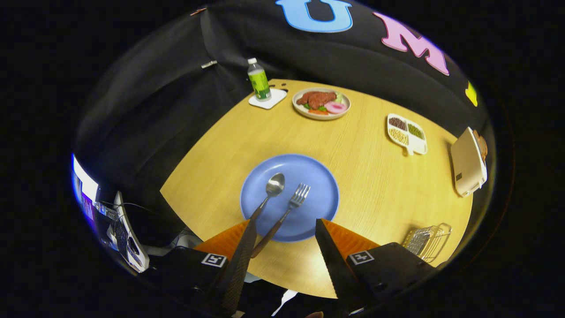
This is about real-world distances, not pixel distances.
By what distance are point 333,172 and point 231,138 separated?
32.8 cm

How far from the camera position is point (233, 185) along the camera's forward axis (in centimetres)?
33.9

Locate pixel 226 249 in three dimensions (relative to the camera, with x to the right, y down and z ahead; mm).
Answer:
(-43, 70, 82)

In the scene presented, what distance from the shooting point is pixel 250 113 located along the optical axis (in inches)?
19.56

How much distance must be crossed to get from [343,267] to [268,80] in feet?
3.078

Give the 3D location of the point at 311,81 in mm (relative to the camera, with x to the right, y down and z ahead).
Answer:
(133, -492, 622)

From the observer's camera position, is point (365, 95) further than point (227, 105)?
No

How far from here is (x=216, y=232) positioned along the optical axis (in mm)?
276

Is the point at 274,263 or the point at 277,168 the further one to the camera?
the point at 277,168

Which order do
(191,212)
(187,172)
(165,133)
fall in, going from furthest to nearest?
(165,133)
(187,172)
(191,212)

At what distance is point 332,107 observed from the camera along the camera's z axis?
438mm

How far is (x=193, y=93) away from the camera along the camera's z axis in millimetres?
620

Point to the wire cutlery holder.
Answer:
[427,240]

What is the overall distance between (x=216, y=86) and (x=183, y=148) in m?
0.493

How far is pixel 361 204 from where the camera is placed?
272mm

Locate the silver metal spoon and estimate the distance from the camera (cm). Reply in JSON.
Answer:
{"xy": [270, 192], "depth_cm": 30.4}

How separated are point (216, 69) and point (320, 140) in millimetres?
826

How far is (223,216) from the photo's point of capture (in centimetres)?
29.8

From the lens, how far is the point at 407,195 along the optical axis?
25.2 centimetres

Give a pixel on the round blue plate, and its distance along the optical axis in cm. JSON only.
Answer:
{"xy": [318, 176], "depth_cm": 30.9}
